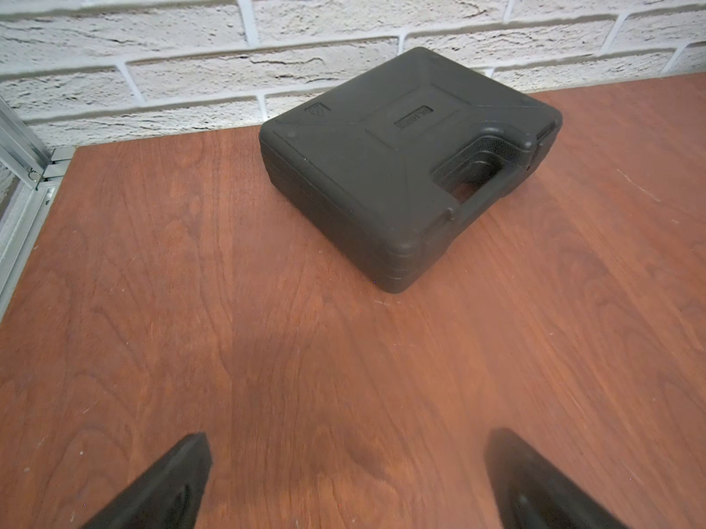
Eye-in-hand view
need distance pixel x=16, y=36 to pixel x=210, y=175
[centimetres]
~23.5 centimetres
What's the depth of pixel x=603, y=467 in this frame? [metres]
~0.191 metres
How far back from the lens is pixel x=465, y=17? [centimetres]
~40.3 centimetres
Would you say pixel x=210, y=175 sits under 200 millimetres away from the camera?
no
